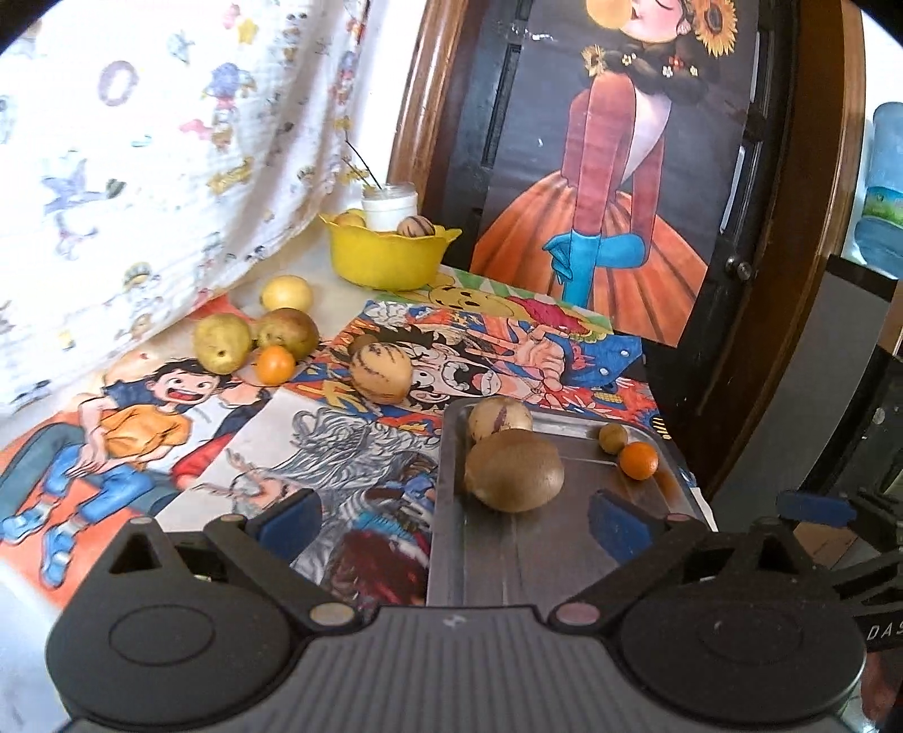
Q1. Determine the physical width of the brown kiwi at pixel x=515, y=472. A rough figure will do.
A1. 65 millimetres

Q2. I'm wondering how far the brown kiwi at pixel x=515, y=472 is from the cartoon-printed cloth at pixel x=170, y=141. A rough figure will do.
A2. 350 millimetres

Q3. From the camera, how far is the cartoon-printed cloth at pixel x=170, y=141? A rough figure will do.
A3. 220 millimetres

